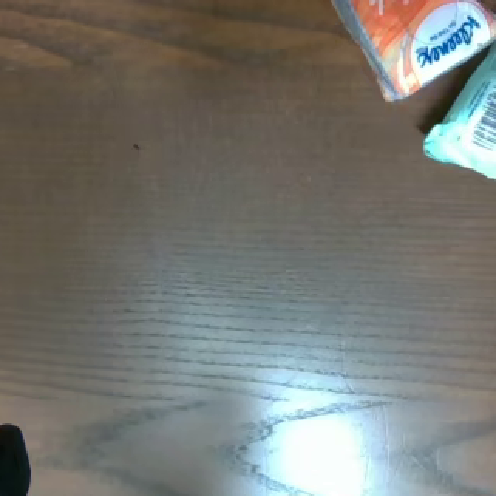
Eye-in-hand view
Horizontal and vertical move so the jaws point at the orange packet at pixel (417, 36) in metres? No need to be exact. -> 0.06 m right, 0.07 m up.
Along the approach vector, what's the offset from the TCP to the orange packet at pixel (417, 36) in metres? No need to be exact. -> About 0.16 m.
